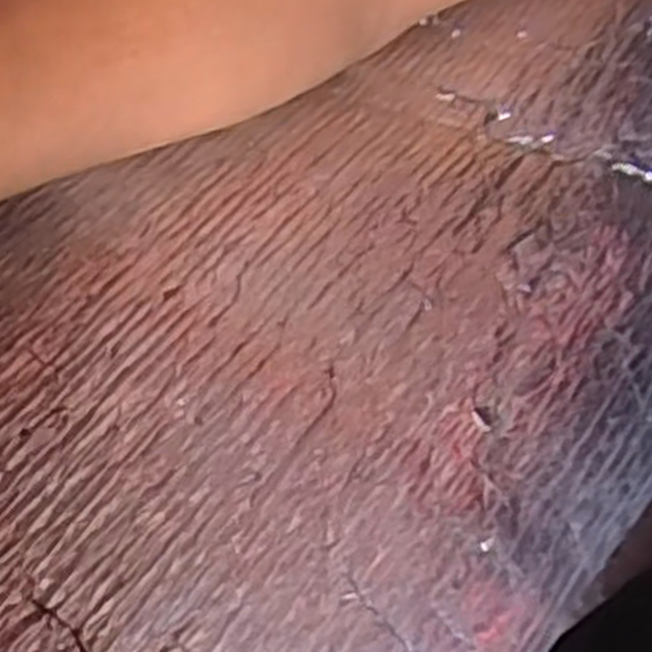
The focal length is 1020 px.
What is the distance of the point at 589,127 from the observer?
315 mm

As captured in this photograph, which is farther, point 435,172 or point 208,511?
point 435,172

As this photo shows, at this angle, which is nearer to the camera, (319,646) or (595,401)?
(319,646)

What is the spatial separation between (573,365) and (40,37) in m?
0.160

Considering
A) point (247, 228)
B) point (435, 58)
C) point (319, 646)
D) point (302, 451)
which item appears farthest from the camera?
point (435, 58)

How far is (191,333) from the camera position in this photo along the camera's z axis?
0.292m

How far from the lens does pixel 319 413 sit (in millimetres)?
269

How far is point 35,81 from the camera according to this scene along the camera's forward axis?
253mm

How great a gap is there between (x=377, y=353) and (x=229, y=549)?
0.218 ft

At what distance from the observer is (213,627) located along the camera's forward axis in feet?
0.782

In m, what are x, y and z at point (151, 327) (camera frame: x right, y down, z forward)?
(-0.051, 0.000, 0.293)

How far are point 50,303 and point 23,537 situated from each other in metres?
0.072

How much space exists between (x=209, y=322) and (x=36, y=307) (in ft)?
0.171

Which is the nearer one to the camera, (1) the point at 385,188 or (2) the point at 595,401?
(2) the point at 595,401

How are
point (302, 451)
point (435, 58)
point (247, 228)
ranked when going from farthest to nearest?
point (435, 58) → point (247, 228) → point (302, 451)

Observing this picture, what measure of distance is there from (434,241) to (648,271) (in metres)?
0.058

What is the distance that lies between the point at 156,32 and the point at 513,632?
178mm

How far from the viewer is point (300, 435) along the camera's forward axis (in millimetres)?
265

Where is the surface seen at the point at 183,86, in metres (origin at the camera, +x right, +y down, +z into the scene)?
(-0.041, -0.069, 0.289)

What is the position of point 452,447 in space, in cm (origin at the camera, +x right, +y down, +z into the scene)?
(3.1, 3.0, 25.7)

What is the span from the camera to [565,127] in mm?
319

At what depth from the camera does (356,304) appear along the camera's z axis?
28.9 cm

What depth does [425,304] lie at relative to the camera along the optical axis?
284mm
